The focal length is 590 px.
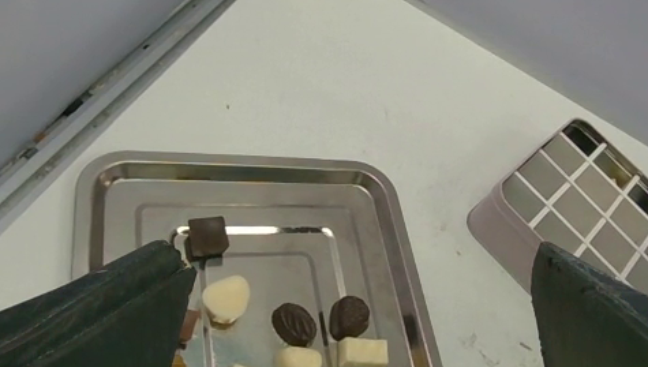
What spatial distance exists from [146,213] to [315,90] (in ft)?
0.691

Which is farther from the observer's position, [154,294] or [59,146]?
[59,146]

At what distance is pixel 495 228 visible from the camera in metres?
0.519

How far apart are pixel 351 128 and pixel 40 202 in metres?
0.272

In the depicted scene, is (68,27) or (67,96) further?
(67,96)

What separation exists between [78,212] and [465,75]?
43.7 centimetres

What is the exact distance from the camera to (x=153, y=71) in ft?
1.805

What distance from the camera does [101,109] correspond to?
1.716ft

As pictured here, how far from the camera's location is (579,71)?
2.362 ft

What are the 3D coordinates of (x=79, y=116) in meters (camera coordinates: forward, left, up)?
(0.529, 0.210, 0.058)

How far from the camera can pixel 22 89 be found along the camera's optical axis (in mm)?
459

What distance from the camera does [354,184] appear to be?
0.531 meters

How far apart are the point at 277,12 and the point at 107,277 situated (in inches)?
21.62

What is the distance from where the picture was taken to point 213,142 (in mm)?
513

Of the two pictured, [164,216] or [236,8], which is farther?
[236,8]

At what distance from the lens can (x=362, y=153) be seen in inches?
21.91

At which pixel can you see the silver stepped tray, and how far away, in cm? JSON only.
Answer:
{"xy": [112, 179], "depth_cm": 46.6}

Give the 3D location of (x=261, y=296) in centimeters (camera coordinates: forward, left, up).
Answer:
(44.7, 4.6, -8.5)
